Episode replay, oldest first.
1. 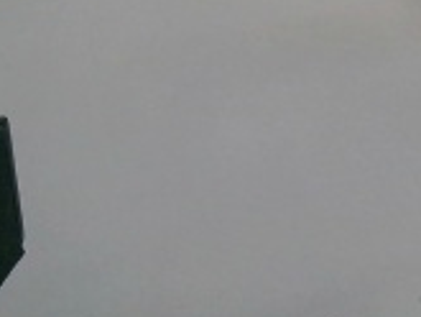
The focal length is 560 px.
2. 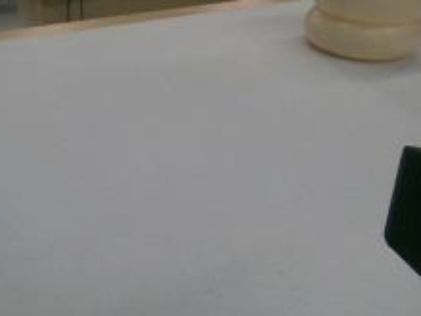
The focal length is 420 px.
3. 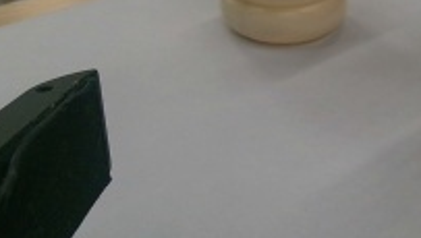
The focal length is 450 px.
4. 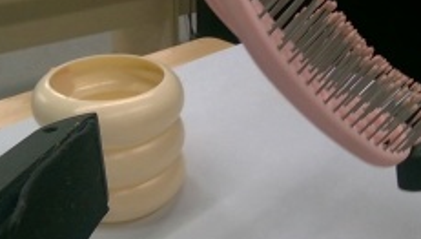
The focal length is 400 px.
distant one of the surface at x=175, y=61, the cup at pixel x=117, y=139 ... the surface at x=175, y=61
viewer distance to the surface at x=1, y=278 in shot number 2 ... 16.0 cm
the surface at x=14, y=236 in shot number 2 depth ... 18.0 cm
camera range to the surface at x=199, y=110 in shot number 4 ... 45.3 cm
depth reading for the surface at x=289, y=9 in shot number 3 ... 32.0 cm
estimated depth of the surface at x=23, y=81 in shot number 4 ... 175.5 cm
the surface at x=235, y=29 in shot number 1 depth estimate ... 35.6 cm
